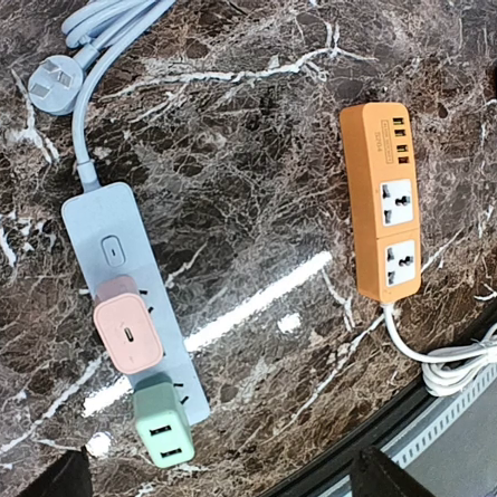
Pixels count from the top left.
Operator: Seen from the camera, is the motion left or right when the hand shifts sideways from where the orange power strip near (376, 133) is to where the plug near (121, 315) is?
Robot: left
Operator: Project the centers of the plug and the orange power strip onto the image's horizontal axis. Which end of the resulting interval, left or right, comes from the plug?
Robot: left
